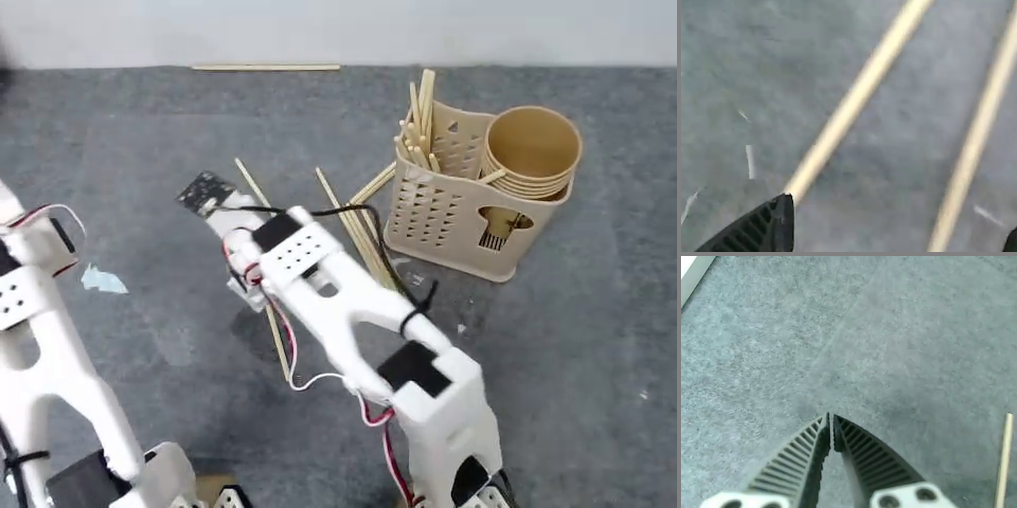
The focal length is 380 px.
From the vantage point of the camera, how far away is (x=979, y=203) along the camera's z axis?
156 millimetres

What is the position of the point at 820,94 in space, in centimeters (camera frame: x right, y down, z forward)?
(-1.1, -1.2, 14.4)

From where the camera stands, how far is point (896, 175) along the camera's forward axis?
0.151 metres

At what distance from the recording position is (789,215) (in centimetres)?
12.0

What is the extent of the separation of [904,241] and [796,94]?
2.88 inches

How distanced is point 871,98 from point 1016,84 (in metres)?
0.055

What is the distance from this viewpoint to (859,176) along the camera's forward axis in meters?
0.149

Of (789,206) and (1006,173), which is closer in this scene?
(789,206)

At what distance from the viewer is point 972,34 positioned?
147 millimetres

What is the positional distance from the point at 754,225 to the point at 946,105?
0.084 meters

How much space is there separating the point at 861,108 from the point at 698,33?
6.5cm

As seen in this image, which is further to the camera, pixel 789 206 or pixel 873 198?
pixel 873 198

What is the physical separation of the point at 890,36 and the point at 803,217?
0.077 metres

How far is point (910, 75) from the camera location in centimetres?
14.7

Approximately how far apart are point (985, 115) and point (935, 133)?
20 millimetres

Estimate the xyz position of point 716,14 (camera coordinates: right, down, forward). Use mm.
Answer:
(-48, -40, 137)

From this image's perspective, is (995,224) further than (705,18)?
Yes

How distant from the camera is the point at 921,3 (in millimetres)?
144

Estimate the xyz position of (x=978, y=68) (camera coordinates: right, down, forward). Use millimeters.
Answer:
(48, -21, 149)

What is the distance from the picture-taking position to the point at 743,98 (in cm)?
14.1

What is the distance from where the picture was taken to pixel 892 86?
0.481 feet
